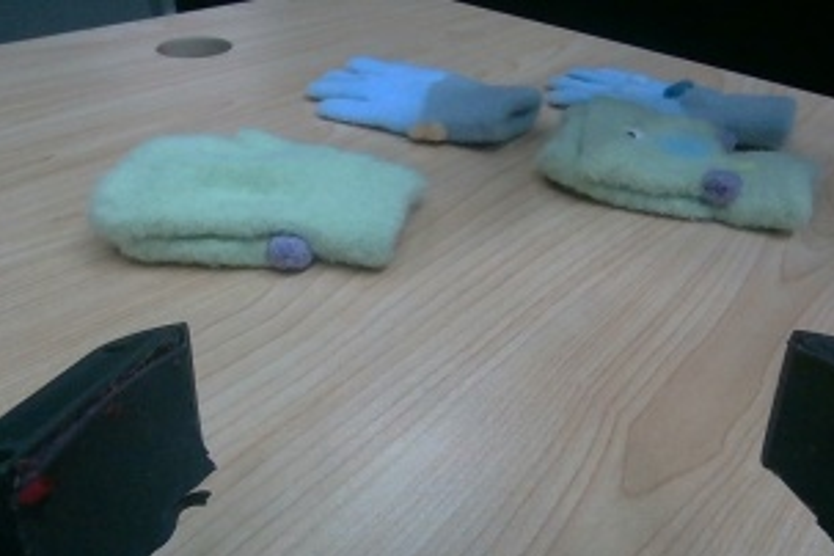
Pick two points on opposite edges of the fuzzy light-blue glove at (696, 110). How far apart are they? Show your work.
True size ≈ 13.3 cm
Edge pixels: (548, 86), (790, 126)
Apparent size = √((790 - 548)² + (126 - 86)²) = 245 px
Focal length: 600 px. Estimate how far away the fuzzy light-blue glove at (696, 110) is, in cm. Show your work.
Depth = focal length · true size / apparent size = 600 · 13.3 / 245 = 32.6 cm
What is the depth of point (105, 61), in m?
0.377
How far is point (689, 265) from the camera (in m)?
0.229
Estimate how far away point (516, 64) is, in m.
0.406
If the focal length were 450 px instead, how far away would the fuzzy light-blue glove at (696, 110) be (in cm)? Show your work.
Depth = focal length · true size / apparent size = 450 · 13.3 / 245 = 24.4 cm
